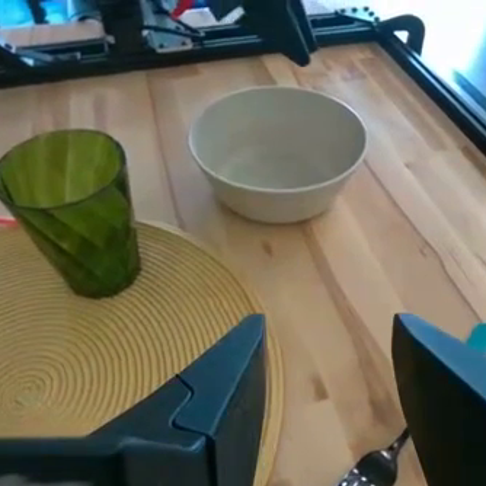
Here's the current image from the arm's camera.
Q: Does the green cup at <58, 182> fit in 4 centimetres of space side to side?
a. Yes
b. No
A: b
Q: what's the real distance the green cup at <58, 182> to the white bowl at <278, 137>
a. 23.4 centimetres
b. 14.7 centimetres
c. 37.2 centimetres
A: a
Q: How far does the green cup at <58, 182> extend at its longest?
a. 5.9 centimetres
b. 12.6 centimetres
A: b
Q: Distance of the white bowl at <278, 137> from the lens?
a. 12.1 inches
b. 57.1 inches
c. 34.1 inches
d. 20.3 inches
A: d
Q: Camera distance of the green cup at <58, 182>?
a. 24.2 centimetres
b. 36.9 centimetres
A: b
